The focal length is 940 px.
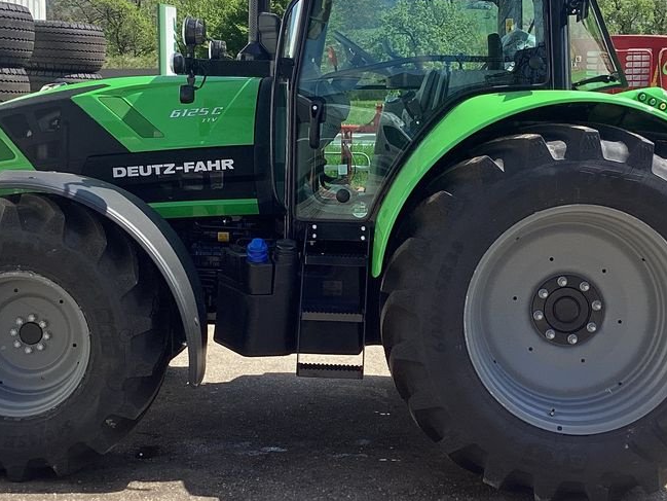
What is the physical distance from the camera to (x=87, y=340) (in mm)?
4076

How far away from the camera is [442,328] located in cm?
386

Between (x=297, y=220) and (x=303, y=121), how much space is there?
453mm

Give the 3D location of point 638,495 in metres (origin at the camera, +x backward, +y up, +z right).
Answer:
(-4.11, -1.05, 1.31)

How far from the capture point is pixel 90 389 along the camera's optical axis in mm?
4034

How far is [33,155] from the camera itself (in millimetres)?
4585

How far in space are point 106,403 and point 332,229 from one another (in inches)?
49.0

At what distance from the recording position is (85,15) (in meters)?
45.8

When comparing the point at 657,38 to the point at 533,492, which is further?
the point at 657,38

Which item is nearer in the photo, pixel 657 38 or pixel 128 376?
pixel 128 376

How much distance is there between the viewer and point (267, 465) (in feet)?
14.3

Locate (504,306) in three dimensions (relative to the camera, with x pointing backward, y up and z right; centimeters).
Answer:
(-413, -24, 74)

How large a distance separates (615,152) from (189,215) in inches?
78.9

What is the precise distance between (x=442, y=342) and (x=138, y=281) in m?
1.31

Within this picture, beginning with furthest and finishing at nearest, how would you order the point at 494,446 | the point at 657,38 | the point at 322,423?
the point at 657,38, the point at 322,423, the point at 494,446

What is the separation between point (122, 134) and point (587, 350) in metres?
2.37

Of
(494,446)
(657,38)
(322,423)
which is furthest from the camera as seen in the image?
(657,38)

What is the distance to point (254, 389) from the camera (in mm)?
5585

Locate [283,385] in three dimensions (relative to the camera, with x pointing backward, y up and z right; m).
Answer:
(-5.68, -0.80, -0.30)

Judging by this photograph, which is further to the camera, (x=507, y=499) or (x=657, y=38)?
(x=657, y=38)

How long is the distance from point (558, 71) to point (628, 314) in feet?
3.65

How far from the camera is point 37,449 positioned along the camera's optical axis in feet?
13.3

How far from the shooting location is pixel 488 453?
391 cm
